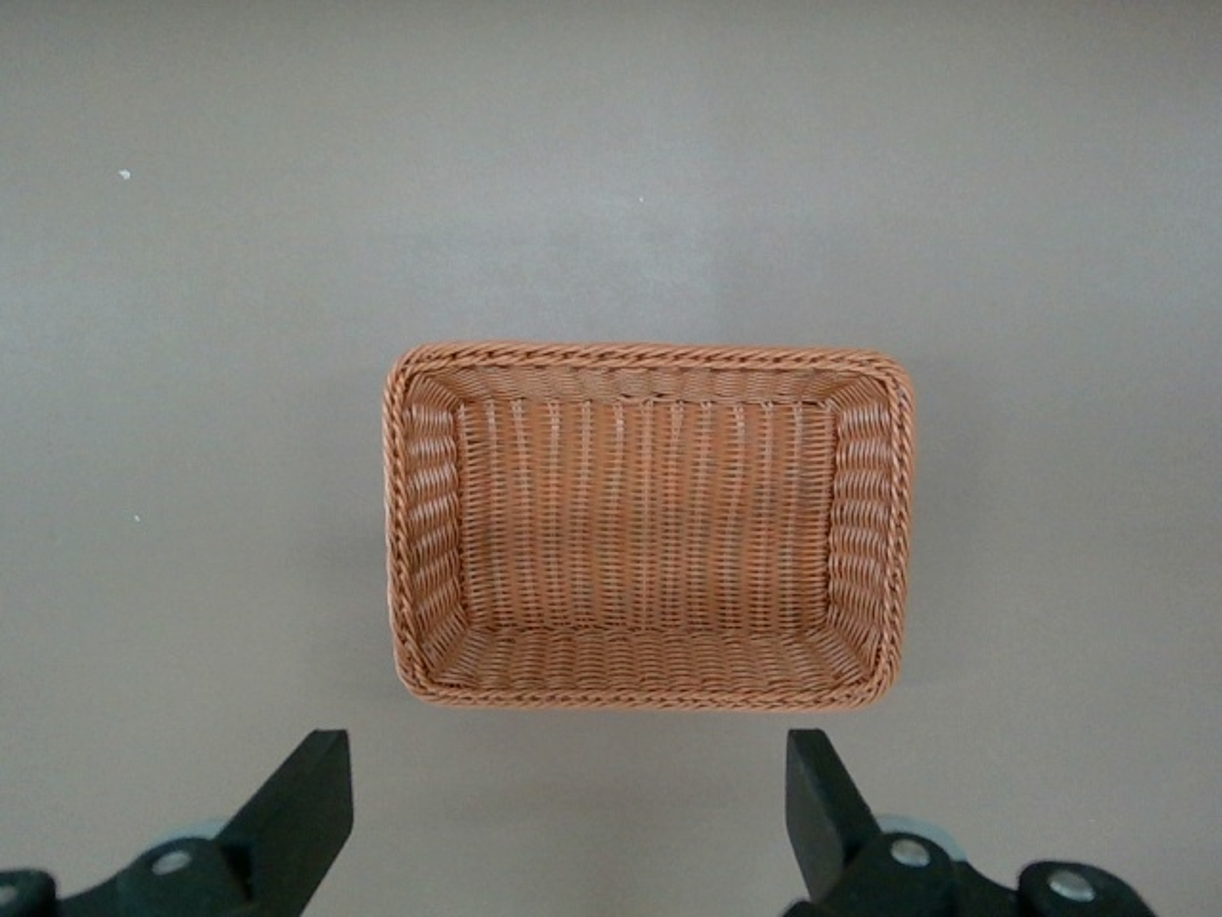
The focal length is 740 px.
| measured depth of the brown basket at (631, 524) | 544 mm. |
| width of the brown basket at (631, 524) in scene | 238 mm. |
| the brown basket at (631, 524) longest visible dimension | 343 mm. |
